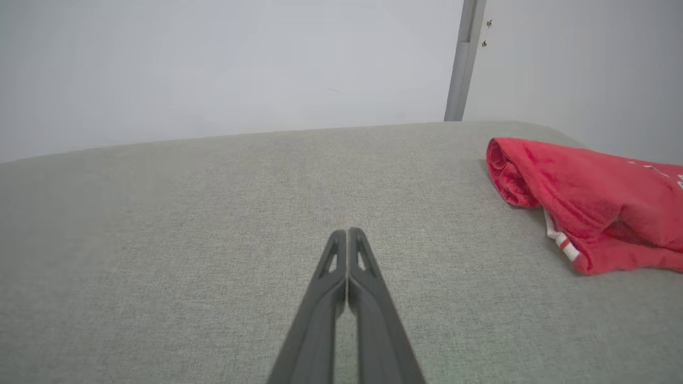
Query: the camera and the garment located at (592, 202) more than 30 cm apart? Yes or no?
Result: no
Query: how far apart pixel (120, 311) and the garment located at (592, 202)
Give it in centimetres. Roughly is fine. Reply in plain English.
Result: The direct distance between pixel (120, 311) and the garment located at (592, 202) works out to 34 cm.
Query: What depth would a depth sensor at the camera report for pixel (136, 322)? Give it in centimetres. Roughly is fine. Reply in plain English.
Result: Along the camera's viewing axis, pixel (136, 322) is 18 cm out.
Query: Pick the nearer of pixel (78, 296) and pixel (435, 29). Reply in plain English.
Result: Between pixel (78, 296) and pixel (435, 29), the one more in the foreground is pixel (78, 296).
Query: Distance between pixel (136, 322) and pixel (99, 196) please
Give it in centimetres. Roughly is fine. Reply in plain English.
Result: Pixel (99, 196) lies at a distance from pixel (136, 322) of about 20 cm.
